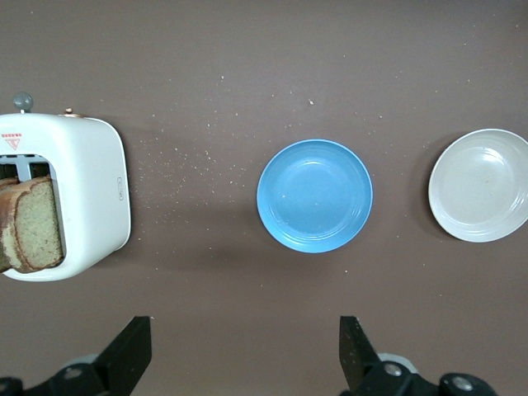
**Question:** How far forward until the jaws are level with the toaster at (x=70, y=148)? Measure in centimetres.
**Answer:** I'd say 24.9 cm.

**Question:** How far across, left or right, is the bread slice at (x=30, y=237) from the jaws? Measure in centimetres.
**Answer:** Something like 26.2 cm left.

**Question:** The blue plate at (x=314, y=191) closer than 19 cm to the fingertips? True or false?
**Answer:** False.

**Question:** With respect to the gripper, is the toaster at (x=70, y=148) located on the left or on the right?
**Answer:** left

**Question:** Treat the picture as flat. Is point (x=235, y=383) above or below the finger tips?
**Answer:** Point (x=235, y=383) appears below the finger tips in the picture.

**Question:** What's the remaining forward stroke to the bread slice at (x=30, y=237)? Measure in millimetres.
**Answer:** It's 201 mm.

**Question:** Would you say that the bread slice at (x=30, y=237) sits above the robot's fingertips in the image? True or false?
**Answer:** True.

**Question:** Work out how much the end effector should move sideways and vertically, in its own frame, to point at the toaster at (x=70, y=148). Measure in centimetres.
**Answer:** Shift 24.0 cm left and 10.9 cm up.

